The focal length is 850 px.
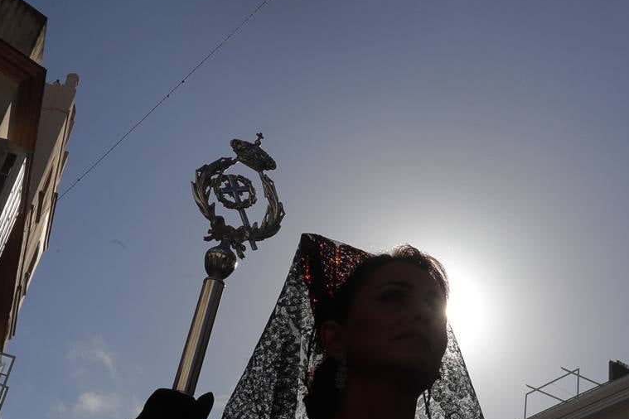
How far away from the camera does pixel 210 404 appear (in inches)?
91.6

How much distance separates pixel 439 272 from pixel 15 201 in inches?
524

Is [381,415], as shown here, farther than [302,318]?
No

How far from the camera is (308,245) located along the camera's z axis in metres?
2.99

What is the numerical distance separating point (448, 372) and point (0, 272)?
58.6 ft

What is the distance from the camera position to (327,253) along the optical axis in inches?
117

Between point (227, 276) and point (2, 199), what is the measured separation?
37.4 feet

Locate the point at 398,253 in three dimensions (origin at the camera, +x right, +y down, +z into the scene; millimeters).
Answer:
(288, 153, 2906)

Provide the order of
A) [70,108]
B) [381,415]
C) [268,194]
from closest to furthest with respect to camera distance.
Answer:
[381,415], [268,194], [70,108]

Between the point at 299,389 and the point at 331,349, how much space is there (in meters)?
0.19

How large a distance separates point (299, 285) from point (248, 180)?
885 mm

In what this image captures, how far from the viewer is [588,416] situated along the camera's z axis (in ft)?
90.3

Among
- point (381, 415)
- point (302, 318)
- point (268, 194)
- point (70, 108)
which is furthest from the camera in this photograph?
point (70, 108)

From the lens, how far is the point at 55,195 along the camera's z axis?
27206mm

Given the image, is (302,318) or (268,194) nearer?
(302,318)

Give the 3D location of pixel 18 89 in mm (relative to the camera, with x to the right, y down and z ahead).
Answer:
(-5009, -2018, 14749)

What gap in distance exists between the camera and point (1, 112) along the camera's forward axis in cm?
1402

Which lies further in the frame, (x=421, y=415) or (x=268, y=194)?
(x=268, y=194)

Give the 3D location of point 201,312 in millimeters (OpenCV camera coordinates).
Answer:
(-399, 367, 3020)

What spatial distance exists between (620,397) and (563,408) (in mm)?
2652

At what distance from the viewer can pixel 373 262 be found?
111 inches

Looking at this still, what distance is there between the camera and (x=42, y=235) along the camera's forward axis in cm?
2712

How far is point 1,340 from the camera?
2164 cm
